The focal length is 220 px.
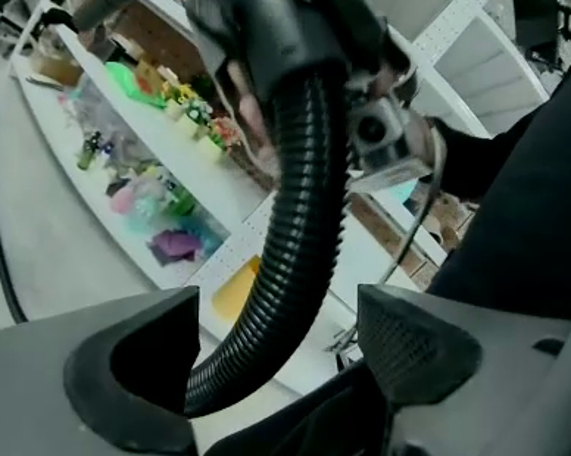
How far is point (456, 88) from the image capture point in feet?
3.22

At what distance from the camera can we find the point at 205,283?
34.85 inches

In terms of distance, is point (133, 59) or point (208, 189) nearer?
point (208, 189)

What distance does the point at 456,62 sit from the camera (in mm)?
804

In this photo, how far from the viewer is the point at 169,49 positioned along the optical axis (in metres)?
1.15

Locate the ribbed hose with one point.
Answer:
[295,200]

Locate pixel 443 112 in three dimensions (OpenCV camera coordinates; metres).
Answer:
(0.648, -0.435, 0.704)

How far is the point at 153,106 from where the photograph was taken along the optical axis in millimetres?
868

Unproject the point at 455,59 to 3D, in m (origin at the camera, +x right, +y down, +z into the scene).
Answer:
(0.932, -0.847, 0.796)

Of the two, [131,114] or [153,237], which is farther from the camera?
[153,237]

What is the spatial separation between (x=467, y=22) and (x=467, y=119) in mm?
405

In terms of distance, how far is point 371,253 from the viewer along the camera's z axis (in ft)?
2.72

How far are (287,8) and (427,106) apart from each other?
3.297 ft

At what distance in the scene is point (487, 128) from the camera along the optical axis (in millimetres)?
1042

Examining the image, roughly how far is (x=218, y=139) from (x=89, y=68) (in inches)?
28.72

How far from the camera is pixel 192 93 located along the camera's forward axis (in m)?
0.93

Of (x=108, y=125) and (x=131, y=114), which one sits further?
(x=108, y=125)

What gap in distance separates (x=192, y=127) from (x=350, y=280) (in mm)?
991
